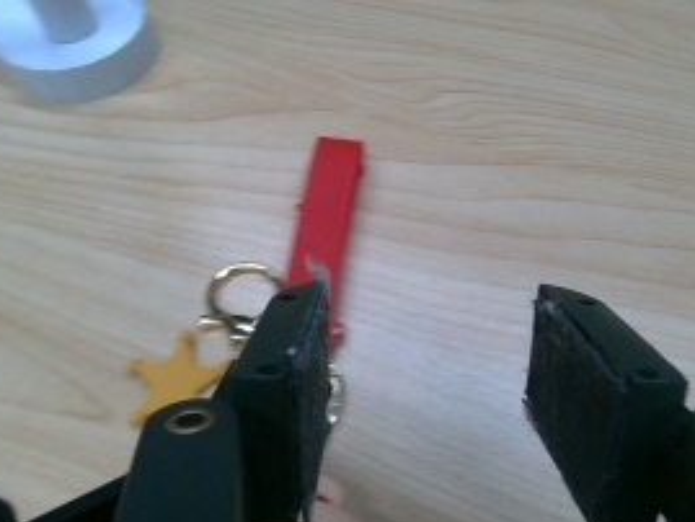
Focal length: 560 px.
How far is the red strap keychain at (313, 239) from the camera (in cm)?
17.6
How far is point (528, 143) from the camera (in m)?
0.210
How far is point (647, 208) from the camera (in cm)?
19.6
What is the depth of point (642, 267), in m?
0.184
